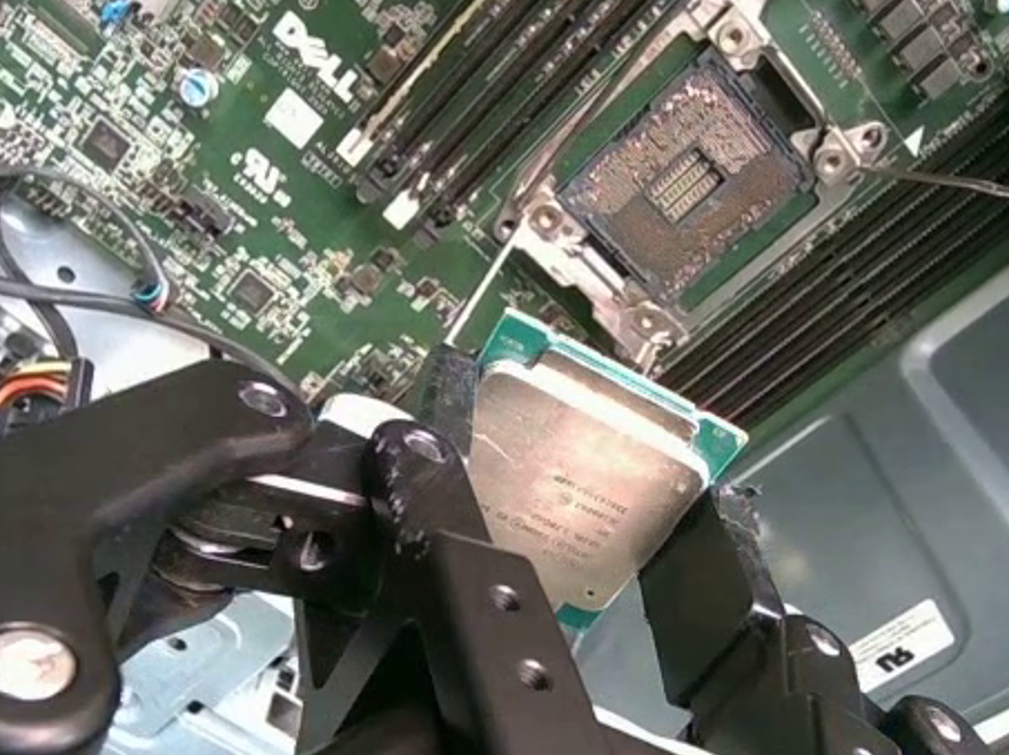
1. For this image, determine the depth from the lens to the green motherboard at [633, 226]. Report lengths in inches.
~10.6 in
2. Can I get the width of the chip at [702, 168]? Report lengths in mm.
~58 mm
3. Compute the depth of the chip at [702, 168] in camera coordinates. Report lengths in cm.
~26.0 cm
